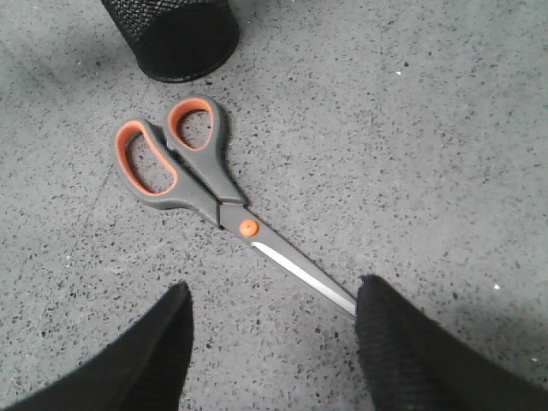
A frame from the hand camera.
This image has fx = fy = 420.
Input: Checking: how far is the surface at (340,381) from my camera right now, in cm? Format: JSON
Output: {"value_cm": 19.5}
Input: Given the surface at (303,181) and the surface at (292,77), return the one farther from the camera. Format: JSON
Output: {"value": "surface at (292,77)"}
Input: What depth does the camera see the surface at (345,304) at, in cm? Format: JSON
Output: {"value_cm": 20.8}
